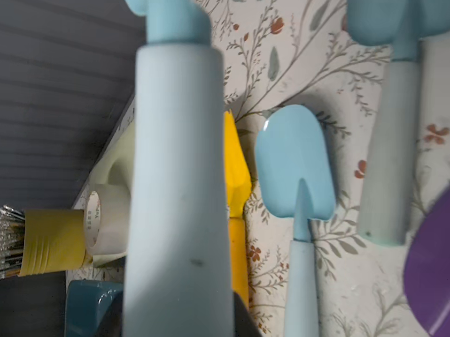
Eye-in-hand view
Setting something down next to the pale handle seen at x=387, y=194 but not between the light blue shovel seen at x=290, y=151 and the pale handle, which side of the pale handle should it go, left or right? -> Right
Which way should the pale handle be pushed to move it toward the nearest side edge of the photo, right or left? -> Right
